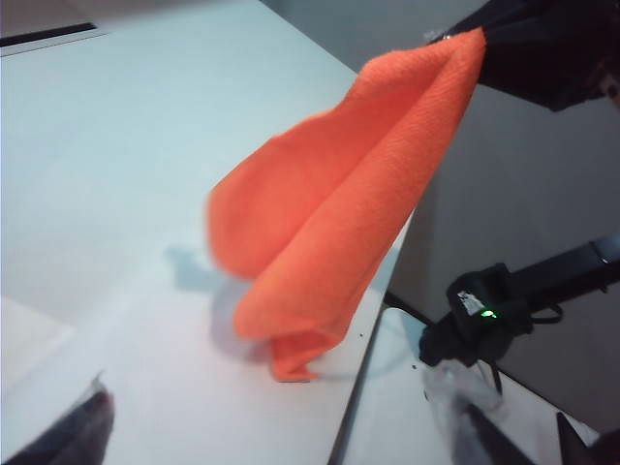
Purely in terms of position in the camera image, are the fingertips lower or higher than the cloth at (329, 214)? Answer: Lower
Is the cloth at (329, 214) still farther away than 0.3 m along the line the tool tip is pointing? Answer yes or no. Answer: No
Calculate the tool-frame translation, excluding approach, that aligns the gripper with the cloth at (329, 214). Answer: Right by 0.015 m and down by 0.040 m
